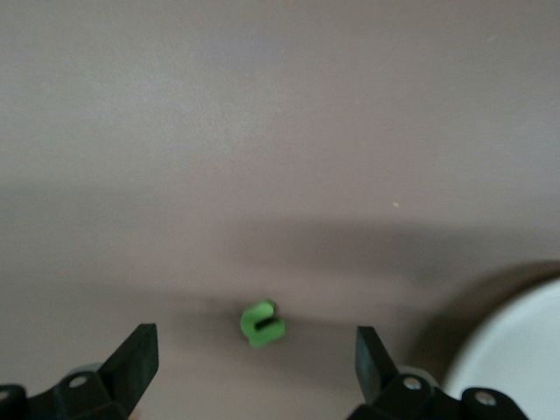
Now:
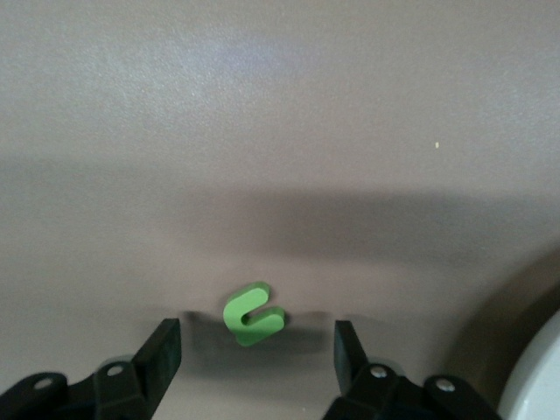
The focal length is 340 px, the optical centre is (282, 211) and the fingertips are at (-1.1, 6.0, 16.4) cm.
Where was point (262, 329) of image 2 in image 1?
[269, 334]
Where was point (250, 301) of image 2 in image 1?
[260, 313]
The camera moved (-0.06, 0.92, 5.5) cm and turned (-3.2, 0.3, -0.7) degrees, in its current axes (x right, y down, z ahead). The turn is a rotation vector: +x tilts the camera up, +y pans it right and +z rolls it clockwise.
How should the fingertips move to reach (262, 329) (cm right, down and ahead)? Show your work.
Same point in image 1: (269, 334)
Lens distortion: small
Without the rotation = (269, 334) rotated by (3.2, -0.3, 0.7) degrees = (266, 313)
Disparity in y = 313 - 329 = -16 px
Pixels from centre = 313 - 211 = 102 px
Depth = (focal length × move down - pixels from centre × move ahead) / disparity = (340 × 0.92 - 102 × 5.5) / (-16) = (312.8 - 561) / (-16) = -248.2 / (-16) = 15.5 cm
Right of the camera = (x - centre x) × depth / focal length = (262 - 282) × 15.5 / 340 = -0.9 cm
Down from the camera = (y - centre y) × depth / focal length = (329 - 211) × 15.5 / 340 = 5.4 cm
Offset = (right, down, depth) - fingertips = (-0.9, 5.4, 15.5) - (-1.1, 6.0, 16.4) = (0.2, -0.6, -0.9) cm
Between the fingers? yes
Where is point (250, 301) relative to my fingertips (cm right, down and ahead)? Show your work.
Same point in image 1: (260, 313)
Lens distortion: small
Without the rotation = (260, 313) rotated by (3.2, -0.3, 0.7) degrees = (257, 292)
Disparity in y = 292 - 301 = -9 px, too small to triangulate
Depth ≈ 15.1 cm
Right of the camera = (x - centre x) × depth / focal length = (250 - 282) × 15.1 / 340 = -1.4 cm
Down from the camera = (y - centre y) × depth / focal length = (301 - 211) × 15.1 / 340 = 4.0 cm
Offset = (right, down, depth) - fingertips = (-1.4, 4.0, 15.1) - (-1.1, 6.0, 16.4) = (-0.3, -2.0, -1.3) cm
Between the fingers? no
